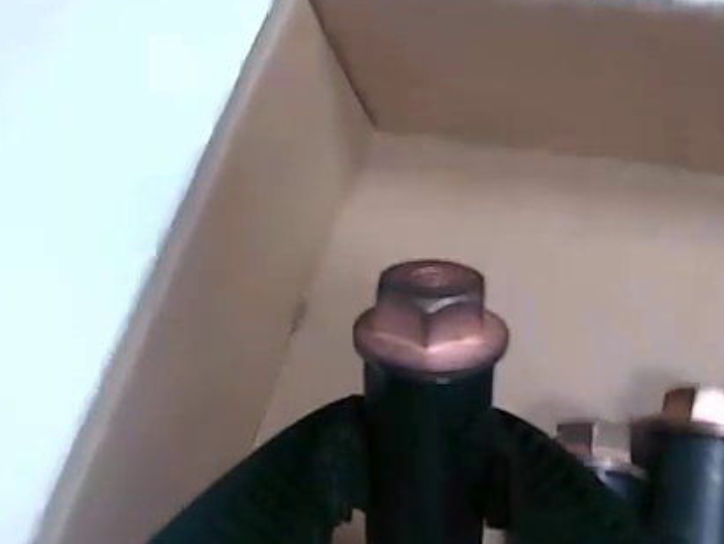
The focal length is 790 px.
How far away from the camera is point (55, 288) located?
0.231 metres

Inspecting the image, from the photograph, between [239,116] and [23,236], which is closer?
[239,116]

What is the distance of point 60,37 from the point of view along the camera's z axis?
0.918ft

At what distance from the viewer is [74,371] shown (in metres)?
0.217

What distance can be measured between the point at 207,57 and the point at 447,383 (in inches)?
7.03

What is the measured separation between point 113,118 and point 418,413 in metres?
0.177

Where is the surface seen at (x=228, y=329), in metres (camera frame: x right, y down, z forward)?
(-0.030, 0.013, 0.182)

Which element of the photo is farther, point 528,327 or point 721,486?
point 528,327

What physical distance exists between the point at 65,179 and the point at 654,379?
7.06 inches

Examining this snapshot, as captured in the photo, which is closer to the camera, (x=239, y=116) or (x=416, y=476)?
(x=416, y=476)

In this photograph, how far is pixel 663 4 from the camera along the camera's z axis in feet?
0.518

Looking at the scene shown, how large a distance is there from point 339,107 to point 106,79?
9.4 centimetres

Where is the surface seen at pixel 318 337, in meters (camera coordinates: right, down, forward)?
(-0.011, 0.017, 0.205)

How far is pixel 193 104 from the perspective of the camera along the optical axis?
25.2 cm

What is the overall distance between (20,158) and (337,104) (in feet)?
0.357

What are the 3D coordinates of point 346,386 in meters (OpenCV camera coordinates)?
(-0.004, 0.029, 0.198)

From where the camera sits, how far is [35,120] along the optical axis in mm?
264

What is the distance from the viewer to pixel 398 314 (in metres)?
0.115

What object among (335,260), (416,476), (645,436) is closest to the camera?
(416,476)

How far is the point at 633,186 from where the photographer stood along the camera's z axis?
199 millimetres

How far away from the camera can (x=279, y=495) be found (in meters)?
0.107

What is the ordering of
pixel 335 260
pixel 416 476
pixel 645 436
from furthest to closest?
pixel 335 260, pixel 645 436, pixel 416 476

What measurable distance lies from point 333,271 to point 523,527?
12.1 centimetres
